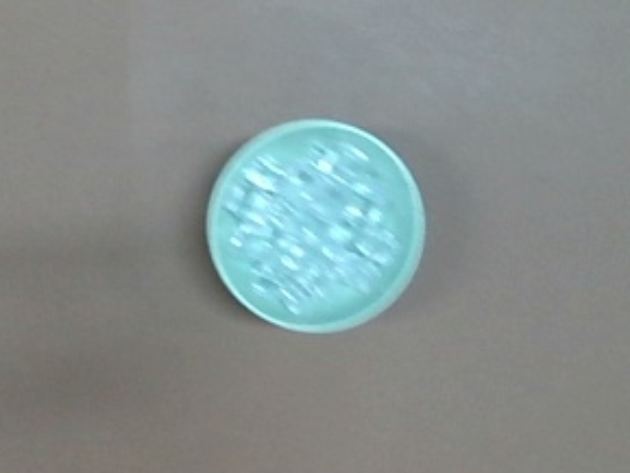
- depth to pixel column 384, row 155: 545 mm
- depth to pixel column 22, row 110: 564 mm
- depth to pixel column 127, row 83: 569 mm
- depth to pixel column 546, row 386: 624 mm
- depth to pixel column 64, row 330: 586 mm
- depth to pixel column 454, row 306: 610 mm
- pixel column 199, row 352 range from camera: 597 mm
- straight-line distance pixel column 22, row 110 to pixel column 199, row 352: 211 mm
